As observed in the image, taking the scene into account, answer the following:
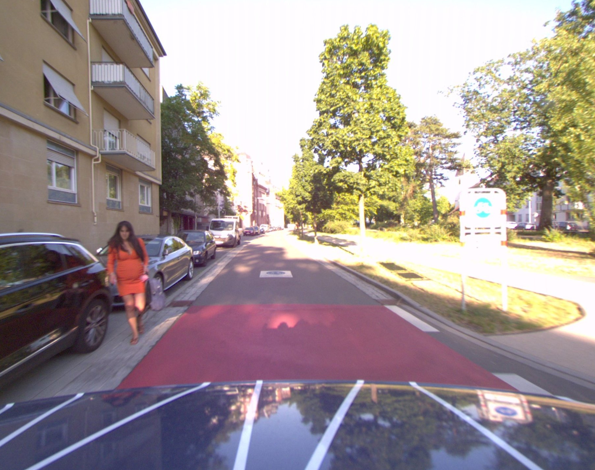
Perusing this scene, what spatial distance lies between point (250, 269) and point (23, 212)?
742cm

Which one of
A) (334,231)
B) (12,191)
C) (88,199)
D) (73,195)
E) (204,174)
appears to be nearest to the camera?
(12,191)

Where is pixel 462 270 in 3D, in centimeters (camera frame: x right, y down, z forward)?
(514, 113, 1034)

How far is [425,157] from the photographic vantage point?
62.0 metres

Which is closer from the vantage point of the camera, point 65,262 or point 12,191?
point 65,262

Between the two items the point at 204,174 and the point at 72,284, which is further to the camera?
the point at 204,174

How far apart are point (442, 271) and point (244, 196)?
217ft

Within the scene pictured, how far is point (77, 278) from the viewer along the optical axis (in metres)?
3.48

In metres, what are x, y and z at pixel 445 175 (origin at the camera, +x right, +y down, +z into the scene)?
(27.86, -11.52, 61.80)

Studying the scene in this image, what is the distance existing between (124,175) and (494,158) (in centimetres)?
3758

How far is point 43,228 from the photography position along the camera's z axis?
868 centimetres

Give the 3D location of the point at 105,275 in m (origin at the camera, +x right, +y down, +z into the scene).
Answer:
(-2.63, 0.56, 3.76)

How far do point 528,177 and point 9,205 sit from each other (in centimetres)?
4720

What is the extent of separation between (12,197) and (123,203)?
7.11m

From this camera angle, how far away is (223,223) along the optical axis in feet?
77.1

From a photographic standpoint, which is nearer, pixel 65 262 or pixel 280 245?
pixel 65 262

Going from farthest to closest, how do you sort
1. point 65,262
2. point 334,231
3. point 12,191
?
point 334,231
point 12,191
point 65,262

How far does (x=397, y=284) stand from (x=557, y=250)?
1065 cm

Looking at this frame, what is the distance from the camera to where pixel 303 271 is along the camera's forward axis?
10.6 meters

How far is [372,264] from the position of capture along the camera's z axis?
11788mm

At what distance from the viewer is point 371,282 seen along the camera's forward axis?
871 cm

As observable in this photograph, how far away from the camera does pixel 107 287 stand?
3.64m

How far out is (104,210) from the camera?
12516 mm
